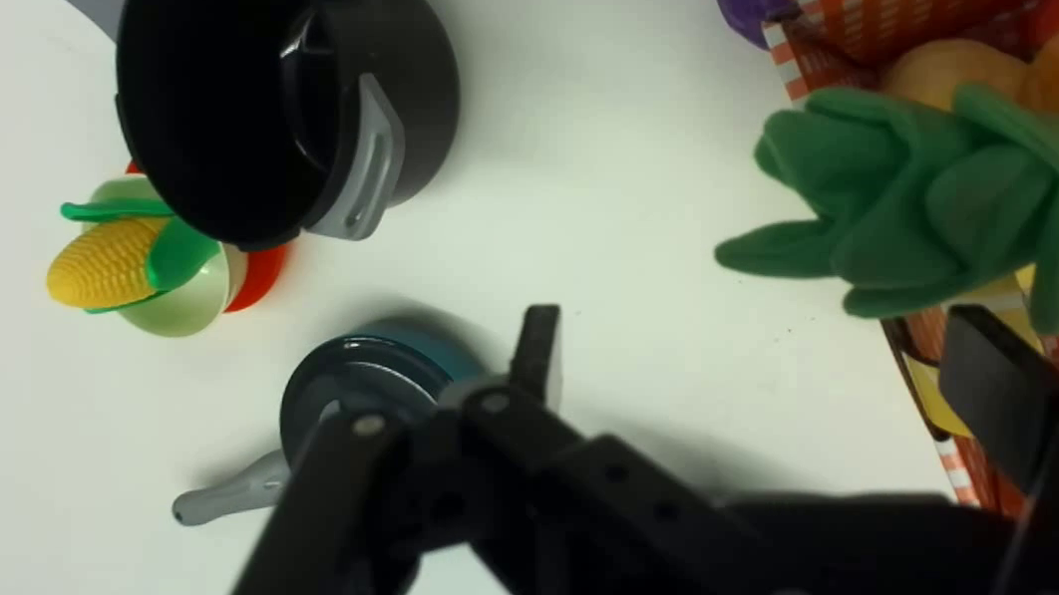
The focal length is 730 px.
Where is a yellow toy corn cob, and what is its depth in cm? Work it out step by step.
Location: (98, 277)
Edges: (108, 222), (108, 307)
Apparent size = 307 - 222 = 85 px
Actual size: about 3.8 cm
Depth = focal length * actual size / apparent size = 730 * 3.8 / 85 = 32.6 cm
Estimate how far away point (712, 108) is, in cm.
30.6
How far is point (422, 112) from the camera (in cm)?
29.2
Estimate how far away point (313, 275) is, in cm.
37.7
